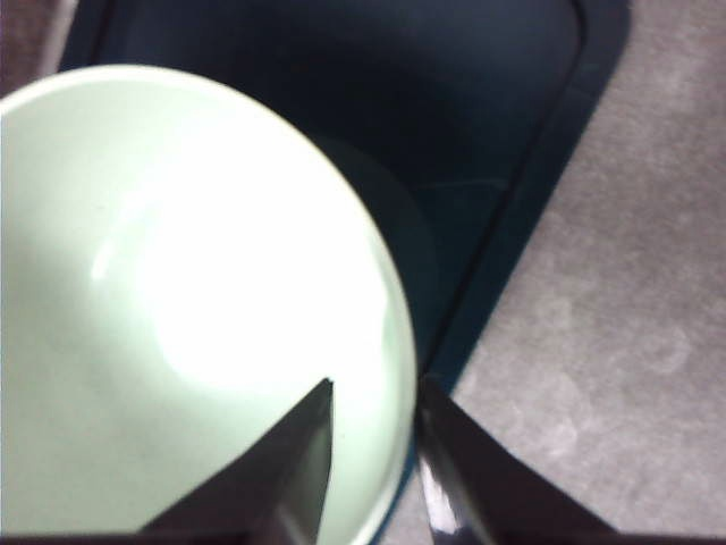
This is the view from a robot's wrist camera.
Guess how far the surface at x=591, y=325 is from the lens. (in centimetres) 15.8
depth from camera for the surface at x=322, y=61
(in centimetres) 16.0
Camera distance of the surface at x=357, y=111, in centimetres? 16.0
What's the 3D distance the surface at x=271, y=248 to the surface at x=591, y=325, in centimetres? 10.1
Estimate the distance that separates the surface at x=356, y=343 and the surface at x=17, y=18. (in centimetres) 16.4
